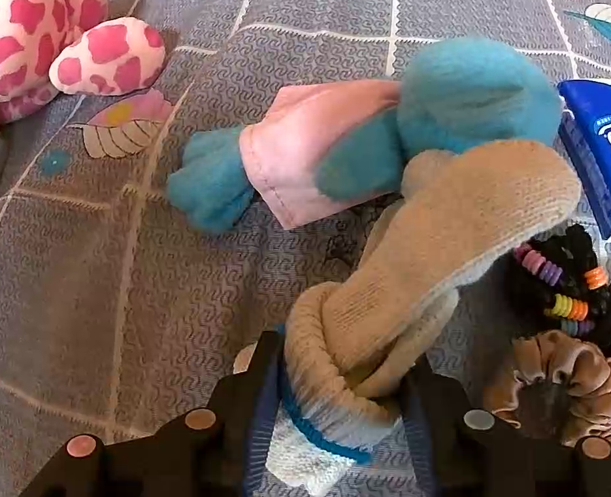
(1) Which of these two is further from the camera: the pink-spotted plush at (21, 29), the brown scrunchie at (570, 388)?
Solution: The pink-spotted plush is more distant.
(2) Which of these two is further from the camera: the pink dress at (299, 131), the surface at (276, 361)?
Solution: The pink dress at (299, 131) is more distant.
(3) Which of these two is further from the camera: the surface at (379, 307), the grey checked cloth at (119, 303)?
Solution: The grey checked cloth at (119, 303) is more distant.
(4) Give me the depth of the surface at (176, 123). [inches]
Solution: I'd estimate 7.6 inches.
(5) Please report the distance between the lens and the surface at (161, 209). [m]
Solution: Around 0.175 metres.
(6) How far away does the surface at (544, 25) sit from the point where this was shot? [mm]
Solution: 185 millimetres, roughly.
